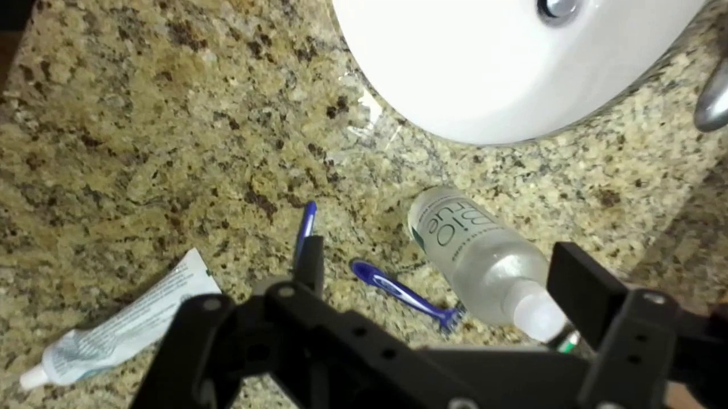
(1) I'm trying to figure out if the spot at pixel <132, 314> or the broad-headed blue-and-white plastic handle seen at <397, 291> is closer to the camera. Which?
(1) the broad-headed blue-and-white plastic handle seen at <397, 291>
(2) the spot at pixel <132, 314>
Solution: 2
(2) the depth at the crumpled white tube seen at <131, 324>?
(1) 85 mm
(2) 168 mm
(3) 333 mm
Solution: 3
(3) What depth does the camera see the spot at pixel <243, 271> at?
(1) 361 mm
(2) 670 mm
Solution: 1
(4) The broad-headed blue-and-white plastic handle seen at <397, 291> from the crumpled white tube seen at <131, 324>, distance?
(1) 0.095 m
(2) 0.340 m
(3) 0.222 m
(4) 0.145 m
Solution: 3
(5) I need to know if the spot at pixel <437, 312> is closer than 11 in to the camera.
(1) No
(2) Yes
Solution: 1
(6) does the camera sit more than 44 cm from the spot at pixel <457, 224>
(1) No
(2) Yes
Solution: 1
